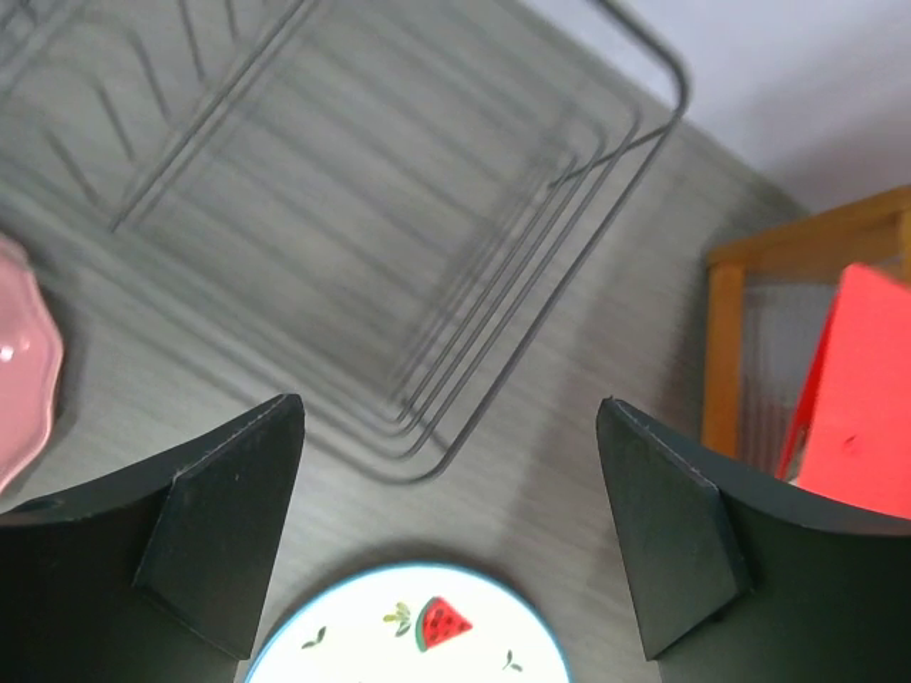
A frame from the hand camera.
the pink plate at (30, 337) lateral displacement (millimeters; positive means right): -233
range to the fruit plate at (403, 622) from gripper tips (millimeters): 244
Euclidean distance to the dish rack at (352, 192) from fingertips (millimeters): 240
